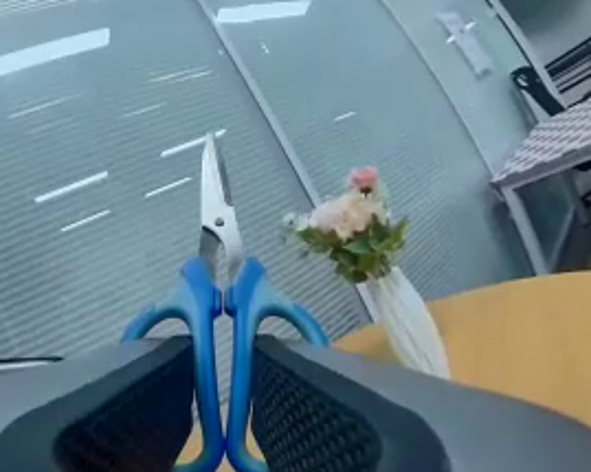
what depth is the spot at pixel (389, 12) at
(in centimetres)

159.5 centimetres.

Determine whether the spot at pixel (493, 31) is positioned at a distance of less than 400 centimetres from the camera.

Yes.

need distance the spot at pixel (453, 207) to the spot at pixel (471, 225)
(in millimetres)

I'd say 141 millimetres.

